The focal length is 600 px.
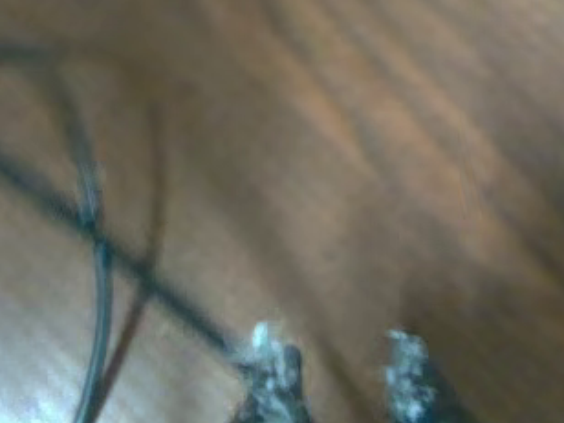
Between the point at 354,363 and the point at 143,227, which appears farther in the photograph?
the point at 143,227

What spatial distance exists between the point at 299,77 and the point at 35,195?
0.08 metres

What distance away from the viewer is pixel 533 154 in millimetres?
177

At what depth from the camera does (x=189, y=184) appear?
0.562 feet

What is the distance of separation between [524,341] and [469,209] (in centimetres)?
4.1

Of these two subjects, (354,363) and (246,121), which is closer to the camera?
(354,363)

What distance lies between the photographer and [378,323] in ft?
0.54

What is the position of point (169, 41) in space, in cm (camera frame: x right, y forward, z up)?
(-3.4, 18.2, 5.2)

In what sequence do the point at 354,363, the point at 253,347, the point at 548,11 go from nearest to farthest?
1. the point at 354,363
2. the point at 253,347
3. the point at 548,11

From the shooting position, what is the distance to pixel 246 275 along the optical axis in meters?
0.17

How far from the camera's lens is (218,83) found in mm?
179

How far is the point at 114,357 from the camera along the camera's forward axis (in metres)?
0.16

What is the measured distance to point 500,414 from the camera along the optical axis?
0.519 ft

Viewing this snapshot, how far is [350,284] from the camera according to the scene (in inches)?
6.53

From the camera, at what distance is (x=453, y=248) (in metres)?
0.17

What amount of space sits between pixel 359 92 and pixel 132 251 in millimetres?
81

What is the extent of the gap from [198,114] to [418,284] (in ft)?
0.26

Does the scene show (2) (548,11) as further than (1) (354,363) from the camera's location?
Yes

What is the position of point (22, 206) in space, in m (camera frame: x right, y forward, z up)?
(-0.070, 0.168, 0.002)

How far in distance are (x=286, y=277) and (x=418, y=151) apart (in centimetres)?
5.5

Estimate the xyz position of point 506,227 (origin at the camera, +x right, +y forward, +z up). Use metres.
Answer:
(0.067, 0.171, -0.005)

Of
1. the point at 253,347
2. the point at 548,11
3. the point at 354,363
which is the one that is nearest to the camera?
the point at 354,363

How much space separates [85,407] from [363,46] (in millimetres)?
129
